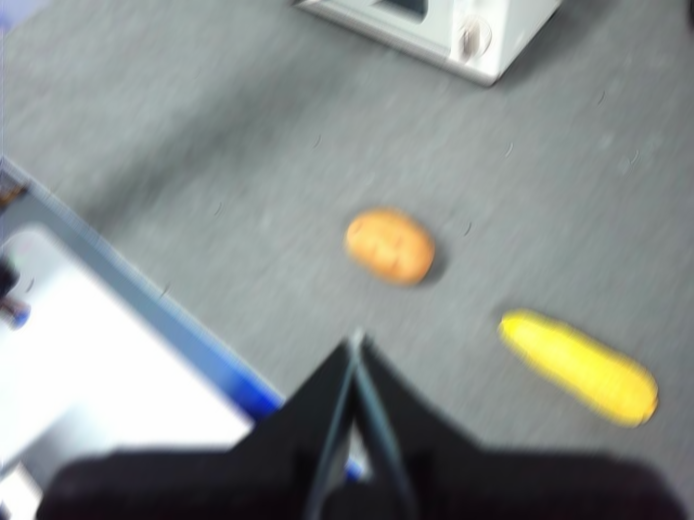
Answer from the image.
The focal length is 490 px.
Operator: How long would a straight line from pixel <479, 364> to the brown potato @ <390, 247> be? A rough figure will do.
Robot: It comes to 14 cm.
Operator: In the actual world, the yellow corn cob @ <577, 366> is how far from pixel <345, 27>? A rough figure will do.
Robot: I get 53 cm.
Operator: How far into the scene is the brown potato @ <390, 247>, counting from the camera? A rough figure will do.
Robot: Estimated at 46 cm.
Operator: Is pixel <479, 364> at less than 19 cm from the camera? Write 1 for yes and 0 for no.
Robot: 0
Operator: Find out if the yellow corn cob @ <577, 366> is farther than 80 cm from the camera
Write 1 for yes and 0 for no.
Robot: 0
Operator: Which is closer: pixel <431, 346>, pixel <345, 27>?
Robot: Pixel <431, 346>, by the look of it.
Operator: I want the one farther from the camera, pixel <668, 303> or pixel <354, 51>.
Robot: Pixel <354, 51> sits farther back.
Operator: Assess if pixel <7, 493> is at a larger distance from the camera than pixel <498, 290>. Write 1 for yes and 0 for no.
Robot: 0
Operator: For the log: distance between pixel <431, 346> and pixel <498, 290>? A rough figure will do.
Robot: Somewhere around 9 cm.
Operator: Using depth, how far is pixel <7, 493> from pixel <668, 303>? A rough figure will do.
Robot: Roughly 56 cm.
